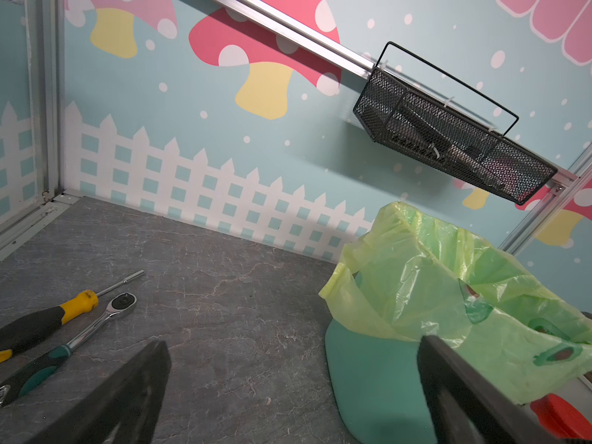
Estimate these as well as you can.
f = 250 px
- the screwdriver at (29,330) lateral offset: 11.2 in left
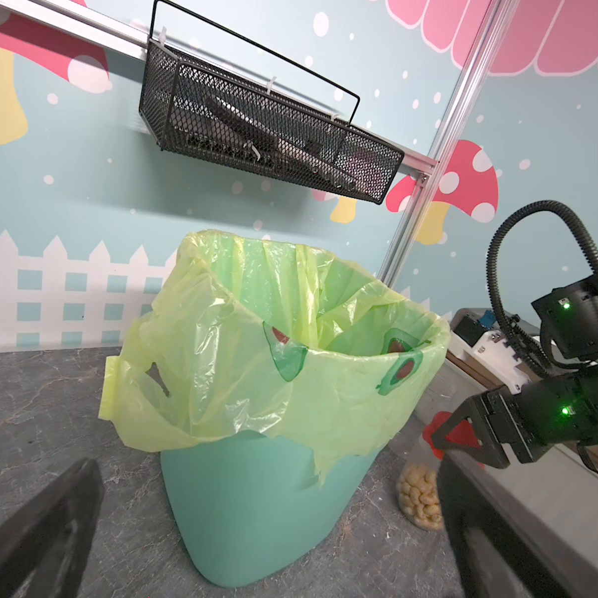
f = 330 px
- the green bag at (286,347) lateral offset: 0.5 in right
